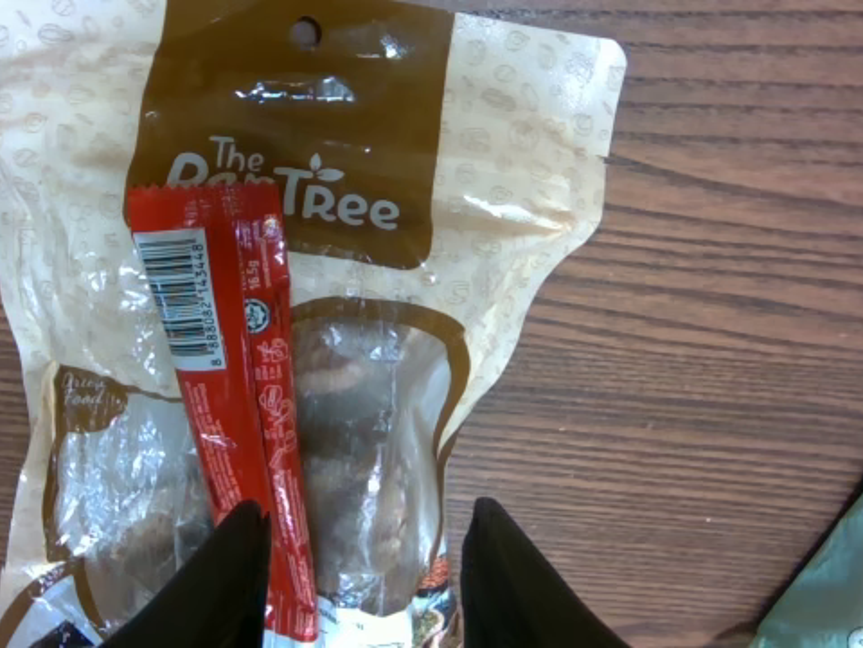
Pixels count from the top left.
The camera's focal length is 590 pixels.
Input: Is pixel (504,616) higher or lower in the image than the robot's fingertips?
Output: lower
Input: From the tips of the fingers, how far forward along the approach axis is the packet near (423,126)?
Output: 7.7 centimeters
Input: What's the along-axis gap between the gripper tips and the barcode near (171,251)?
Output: 5.2 centimeters
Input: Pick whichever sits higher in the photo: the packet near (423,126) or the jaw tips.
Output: the packet near (423,126)
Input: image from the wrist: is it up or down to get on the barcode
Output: up
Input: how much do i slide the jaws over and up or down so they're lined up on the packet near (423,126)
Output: right: 1.6 centimeters; up: 5.3 centimeters
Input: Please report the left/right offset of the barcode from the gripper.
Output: left: 4.1 centimeters
